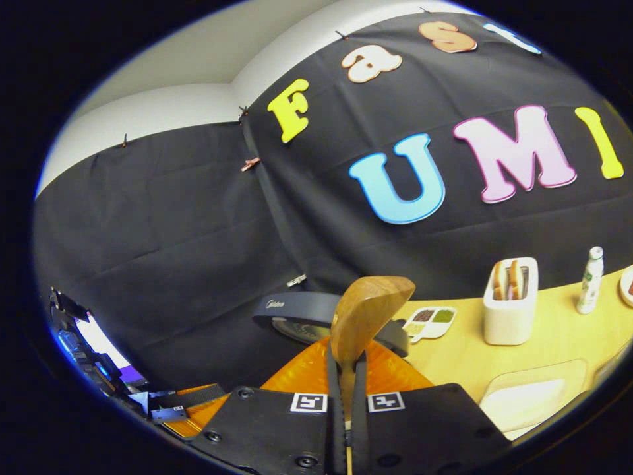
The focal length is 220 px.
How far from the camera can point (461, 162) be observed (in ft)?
1.642

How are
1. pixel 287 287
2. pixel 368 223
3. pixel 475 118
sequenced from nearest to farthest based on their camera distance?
1. pixel 475 118
2. pixel 368 223
3. pixel 287 287

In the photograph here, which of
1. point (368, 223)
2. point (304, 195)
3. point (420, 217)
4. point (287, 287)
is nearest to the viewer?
point (420, 217)

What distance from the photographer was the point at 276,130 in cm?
96.0

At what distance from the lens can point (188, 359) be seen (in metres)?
0.635

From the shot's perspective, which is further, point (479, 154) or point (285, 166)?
point (285, 166)

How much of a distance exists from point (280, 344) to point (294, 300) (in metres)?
0.857

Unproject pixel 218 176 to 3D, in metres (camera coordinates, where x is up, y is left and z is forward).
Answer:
(0.357, 0.518, 0.983)

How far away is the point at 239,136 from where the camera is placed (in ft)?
3.641

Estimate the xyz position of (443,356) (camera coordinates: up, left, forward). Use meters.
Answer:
(-0.350, -0.314, 0.391)

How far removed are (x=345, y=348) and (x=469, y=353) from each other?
511mm

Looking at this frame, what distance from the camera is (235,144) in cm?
108.5

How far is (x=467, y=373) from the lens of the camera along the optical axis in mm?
289

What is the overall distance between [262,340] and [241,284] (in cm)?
31.9

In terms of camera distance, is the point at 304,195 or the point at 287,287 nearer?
the point at 304,195

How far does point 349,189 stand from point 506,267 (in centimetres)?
63.5

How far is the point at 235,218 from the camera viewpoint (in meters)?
0.990

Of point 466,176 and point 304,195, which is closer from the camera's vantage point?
point 466,176

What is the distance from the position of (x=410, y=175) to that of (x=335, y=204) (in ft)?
1.138

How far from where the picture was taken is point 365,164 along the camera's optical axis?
0.716 m

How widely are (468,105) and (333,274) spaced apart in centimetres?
98.1

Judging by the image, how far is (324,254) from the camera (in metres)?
1.021

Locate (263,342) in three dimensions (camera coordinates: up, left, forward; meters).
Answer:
(-0.558, 0.268, 0.874)
